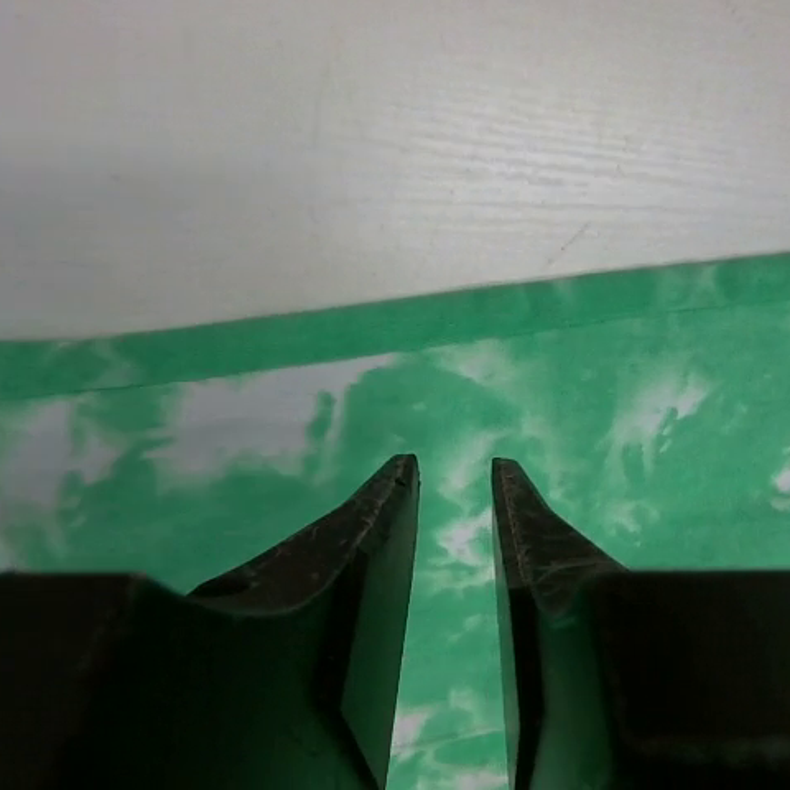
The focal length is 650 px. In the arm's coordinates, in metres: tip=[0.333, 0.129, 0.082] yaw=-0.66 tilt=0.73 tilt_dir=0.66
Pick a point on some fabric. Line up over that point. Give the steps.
Fabric: pixel (787, 410)
Spot straight below the gripper: (418, 416)
Error right in the picture ≈ 0.138 m
Error up in the picture ≈ -0.004 m
Picture right, in the arm's axes = (cos(yaw), sin(yaw)) = (cos(-0.66), sin(-0.66)) = (0.790, -0.613)
Picture up, in the arm's axes = (-sin(yaw), cos(yaw)) = (0.613, 0.790)
Move = error right × picture right + error up × picture up = 0.138 × (0.790, -0.613) + (-0.004) × (0.613, 0.790) = (0.107, -0.088) m
New position = tip + move = (0.333, 0.129) + (0.107, -0.088) = (0.440, 0.041) m
Distance to move = √(0.107² + (-0.088)²) = 0.139 m
Already lined up (within 0.02 m)? 0.139 ≥ 0.02, so no
